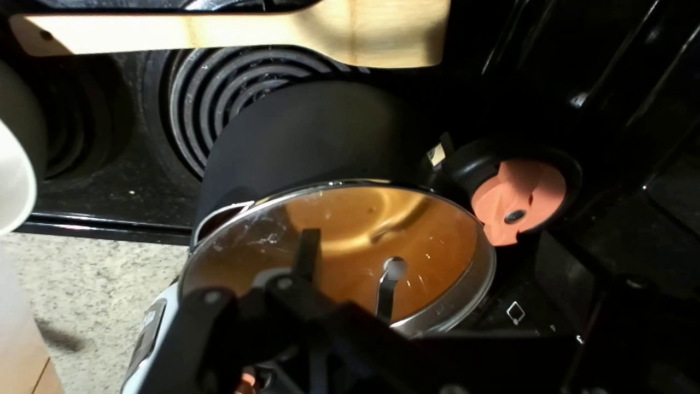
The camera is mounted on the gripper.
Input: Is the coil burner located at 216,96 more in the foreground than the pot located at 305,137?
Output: no
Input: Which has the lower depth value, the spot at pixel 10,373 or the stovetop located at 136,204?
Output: stovetop located at 136,204
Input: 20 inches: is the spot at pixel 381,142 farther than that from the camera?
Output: no
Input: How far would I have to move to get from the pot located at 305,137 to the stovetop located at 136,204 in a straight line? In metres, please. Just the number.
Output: 0.243
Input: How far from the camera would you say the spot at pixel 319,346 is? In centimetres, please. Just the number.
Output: 9.3
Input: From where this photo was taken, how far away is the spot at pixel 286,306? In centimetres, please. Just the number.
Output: 10.5
